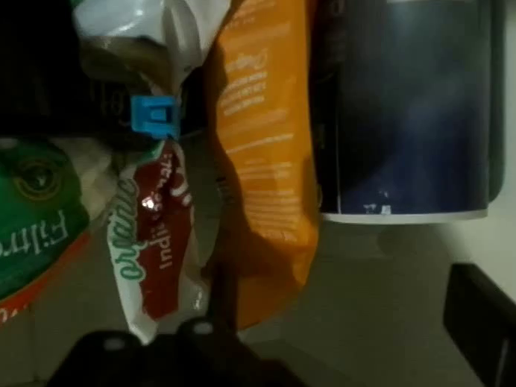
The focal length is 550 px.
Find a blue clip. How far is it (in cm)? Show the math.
Location: (154, 117)
Edge pixels: (130, 117), (177, 117)
Apparent size = 177 - 130 = 47 px
True size ≈ 1.7 cm
Depth = focal length * true size / apparent size = 550 * 1.7 / 47 = 19.9 cm
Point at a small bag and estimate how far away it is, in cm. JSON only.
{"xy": [164, 241], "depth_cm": 23.8}
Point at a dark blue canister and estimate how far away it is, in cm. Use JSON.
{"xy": [406, 113], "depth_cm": 23.7}
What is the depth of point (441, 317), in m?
0.326
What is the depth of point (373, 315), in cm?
38.3
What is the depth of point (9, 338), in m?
0.423
